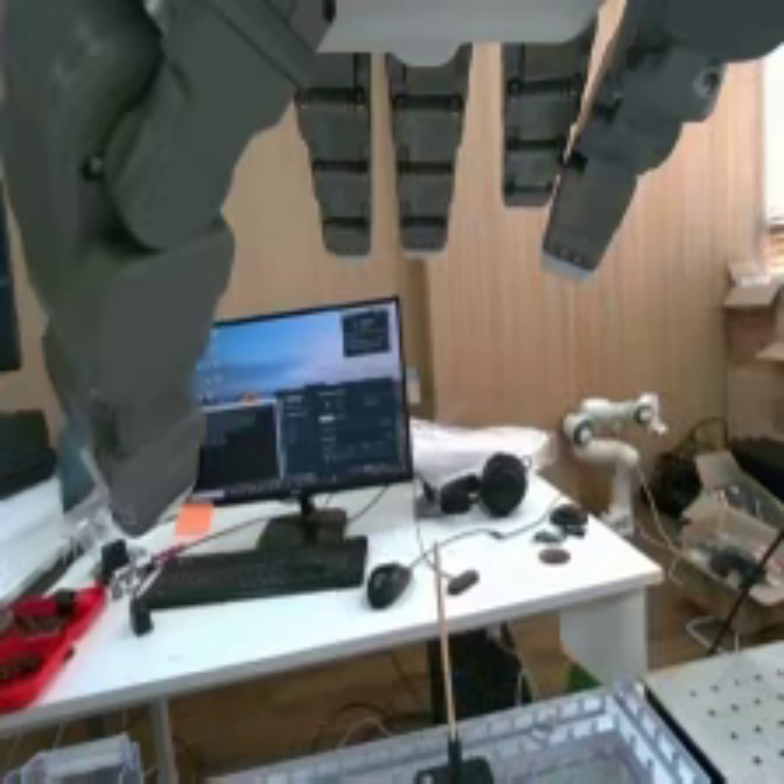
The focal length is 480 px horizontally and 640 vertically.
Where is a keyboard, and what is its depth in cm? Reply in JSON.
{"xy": [190, 582], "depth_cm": 95.4}
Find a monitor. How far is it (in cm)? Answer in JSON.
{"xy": [302, 404], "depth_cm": 111.9}
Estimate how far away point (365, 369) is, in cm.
111.6
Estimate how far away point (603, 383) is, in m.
2.83
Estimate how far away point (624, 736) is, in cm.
45.3
